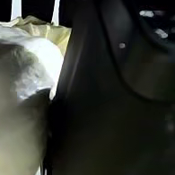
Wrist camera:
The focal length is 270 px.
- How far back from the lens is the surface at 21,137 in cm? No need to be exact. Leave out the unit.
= 7
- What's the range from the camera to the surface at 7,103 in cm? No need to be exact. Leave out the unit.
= 7
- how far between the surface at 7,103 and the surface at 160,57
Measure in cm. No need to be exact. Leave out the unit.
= 4
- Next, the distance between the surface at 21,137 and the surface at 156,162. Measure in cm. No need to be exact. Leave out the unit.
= 3
